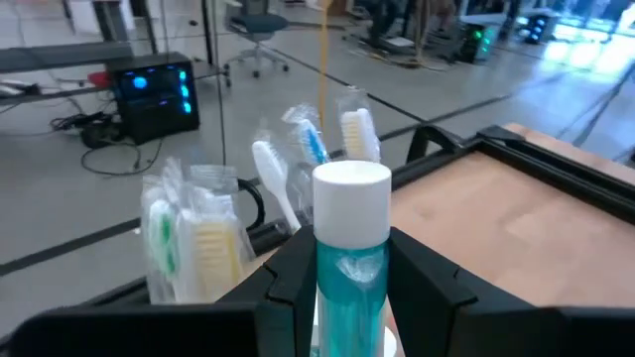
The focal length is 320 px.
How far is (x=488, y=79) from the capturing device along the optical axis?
369.2 cm

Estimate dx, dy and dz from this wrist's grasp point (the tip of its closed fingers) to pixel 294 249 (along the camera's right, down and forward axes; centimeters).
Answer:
(-1.7, -0.1, -2.3)

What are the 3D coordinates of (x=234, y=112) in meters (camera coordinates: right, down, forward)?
(-0.677, -0.550, 2.548)

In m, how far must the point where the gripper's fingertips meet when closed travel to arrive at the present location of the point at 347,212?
0.026

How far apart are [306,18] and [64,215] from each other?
451.1 cm

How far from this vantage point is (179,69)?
2045 mm

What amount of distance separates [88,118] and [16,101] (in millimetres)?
362

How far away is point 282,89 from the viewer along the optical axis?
9.851ft

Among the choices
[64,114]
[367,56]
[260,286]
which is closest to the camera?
[260,286]

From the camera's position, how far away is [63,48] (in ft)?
6.091

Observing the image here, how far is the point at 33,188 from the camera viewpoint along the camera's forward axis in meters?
1.644

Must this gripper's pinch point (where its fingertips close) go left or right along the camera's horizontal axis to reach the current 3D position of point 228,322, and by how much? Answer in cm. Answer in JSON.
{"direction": "left", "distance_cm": 2.0}

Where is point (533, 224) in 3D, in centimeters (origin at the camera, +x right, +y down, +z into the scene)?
(26.1, 5.2, 38.9)

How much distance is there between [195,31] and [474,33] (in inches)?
130.10

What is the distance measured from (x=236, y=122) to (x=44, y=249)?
4.589 ft

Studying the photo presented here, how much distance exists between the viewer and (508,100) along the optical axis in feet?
10.428

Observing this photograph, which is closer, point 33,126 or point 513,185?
point 513,185

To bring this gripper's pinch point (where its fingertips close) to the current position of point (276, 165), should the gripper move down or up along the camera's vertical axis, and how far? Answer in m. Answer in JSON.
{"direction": "up", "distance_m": 0.029}

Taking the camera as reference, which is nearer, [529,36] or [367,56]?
[367,56]

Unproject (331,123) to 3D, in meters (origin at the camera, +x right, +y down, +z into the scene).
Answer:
(0.091, -0.447, 2.460)

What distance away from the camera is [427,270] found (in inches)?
2.89

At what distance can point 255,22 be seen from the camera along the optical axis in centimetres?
306.3

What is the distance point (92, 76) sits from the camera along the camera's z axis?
2.079 meters

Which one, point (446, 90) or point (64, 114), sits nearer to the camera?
point (64, 114)

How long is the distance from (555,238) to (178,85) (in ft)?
7.231

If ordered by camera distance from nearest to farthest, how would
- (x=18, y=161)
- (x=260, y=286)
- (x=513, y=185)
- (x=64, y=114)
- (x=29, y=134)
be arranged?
(x=260, y=286) < (x=513, y=185) < (x=18, y=161) < (x=29, y=134) < (x=64, y=114)

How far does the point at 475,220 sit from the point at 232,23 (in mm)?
3349
